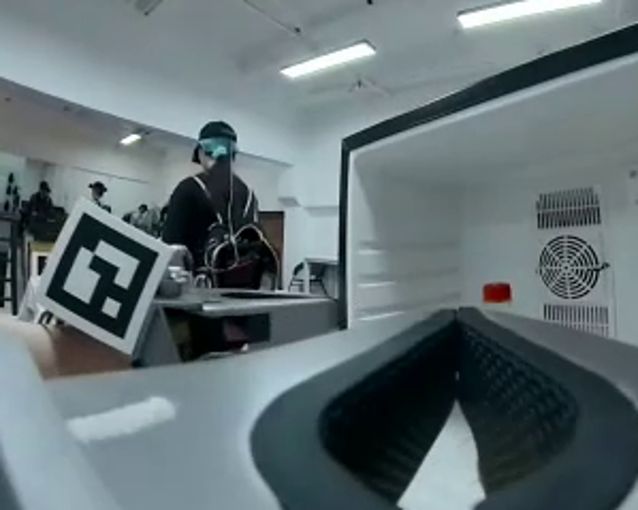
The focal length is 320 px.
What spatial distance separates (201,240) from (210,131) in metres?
0.441

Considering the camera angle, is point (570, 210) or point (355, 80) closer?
point (570, 210)

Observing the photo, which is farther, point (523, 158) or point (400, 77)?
point (400, 77)

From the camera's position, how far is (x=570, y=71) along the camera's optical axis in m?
0.137

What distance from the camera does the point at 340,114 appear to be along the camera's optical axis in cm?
472.0

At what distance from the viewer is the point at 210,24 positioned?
3450 mm

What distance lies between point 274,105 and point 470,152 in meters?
5.010

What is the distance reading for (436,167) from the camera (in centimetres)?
36.9

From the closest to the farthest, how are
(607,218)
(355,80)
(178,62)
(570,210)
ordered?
(607,218) → (570,210) → (178,62) → (355,80)

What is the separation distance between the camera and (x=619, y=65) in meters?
0.107

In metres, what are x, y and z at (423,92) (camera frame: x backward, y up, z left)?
(-3.771, 2.124, -1.283)

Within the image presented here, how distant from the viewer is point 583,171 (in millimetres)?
289

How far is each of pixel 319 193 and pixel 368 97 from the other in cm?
163.3

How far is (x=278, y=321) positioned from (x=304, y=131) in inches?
211.55

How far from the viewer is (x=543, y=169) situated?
33.1cm

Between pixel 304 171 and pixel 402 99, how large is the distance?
77.68 inches

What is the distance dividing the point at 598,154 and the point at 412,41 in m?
3.837

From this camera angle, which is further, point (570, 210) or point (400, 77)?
point (400, 77)

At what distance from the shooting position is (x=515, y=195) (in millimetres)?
384

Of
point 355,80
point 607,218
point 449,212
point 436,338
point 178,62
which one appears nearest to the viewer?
point 436,338

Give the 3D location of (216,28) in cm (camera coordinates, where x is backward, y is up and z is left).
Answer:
(-353.1, 257.6, 147.1)

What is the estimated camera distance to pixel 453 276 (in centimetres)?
47.2

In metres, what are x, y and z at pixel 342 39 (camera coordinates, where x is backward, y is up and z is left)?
(-3.428, 2.553, -0.111)
